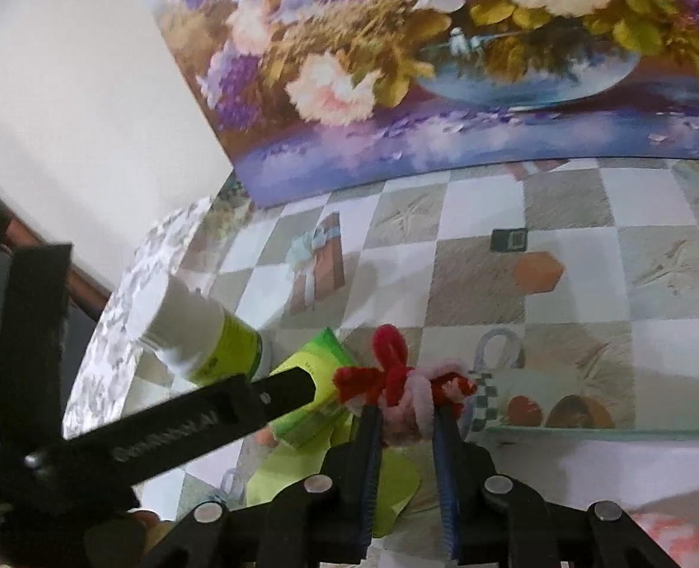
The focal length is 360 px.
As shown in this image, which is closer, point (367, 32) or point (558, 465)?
point (558, 465)

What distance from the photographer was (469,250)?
0.23 m

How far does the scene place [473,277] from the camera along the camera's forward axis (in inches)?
8.59

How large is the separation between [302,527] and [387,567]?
13.4 cm

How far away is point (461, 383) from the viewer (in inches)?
5.20

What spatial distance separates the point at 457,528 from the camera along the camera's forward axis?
0.06 metres

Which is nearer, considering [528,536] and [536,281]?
[528,536]

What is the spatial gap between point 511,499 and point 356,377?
8.5 centimetres

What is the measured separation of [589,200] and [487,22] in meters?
0.15

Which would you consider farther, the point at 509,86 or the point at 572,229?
the point at 509,86

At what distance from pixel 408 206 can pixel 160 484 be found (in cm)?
32.9

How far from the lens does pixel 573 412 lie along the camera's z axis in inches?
5.67

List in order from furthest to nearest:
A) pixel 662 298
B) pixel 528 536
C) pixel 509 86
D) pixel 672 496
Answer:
pixel 509 86, pixel 662 298, pixel 672 496, pixel 528 536

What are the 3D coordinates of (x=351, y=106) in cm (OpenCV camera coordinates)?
(-0.3, -15.3, 28.4)

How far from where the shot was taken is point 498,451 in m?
0.15

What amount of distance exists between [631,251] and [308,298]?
9.17 inches

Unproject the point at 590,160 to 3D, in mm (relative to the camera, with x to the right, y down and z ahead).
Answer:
(181, -103, 224)

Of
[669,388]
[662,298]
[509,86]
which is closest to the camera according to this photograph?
[669,388]

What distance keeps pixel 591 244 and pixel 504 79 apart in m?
0.14

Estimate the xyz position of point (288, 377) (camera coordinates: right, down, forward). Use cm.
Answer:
(-2.9, 4.3, 16.4)

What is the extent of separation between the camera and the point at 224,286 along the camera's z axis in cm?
36.2

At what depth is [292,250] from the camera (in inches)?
13.13

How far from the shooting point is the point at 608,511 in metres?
0.05
